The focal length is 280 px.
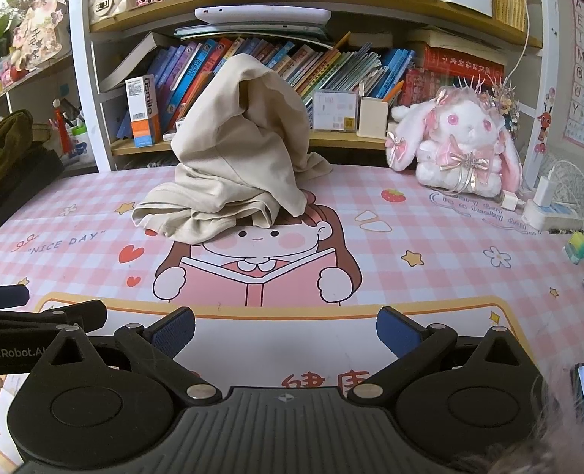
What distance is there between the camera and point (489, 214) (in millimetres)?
365

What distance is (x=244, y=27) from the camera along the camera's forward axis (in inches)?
15.38

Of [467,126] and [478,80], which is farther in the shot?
[478,80]

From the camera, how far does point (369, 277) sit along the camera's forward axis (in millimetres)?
268

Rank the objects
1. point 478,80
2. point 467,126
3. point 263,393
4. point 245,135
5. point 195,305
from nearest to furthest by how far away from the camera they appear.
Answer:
point 263,393 < point 195,305 < point 245,135 < point 467,126 < point 478,80

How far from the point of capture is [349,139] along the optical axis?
488 mm

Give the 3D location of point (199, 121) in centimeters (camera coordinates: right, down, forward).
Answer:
(-9.5, -12.0, 26.7)

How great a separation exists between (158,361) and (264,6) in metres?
0.46

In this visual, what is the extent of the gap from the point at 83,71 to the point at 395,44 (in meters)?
0.65

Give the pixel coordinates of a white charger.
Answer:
(544, 186)

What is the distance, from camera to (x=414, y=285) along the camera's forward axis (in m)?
0.26

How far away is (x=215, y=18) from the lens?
0.35 metres

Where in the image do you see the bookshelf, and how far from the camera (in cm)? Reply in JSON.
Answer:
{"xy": [332, 139], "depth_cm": 48.5}

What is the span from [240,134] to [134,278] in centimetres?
19.7

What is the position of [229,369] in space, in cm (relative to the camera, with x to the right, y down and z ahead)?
(-4.5, 9.6, 18.7)

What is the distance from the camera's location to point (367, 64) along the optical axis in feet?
1.50

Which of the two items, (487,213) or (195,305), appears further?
(487,213)

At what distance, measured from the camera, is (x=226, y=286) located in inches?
10.11

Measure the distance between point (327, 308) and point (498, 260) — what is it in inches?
9.04
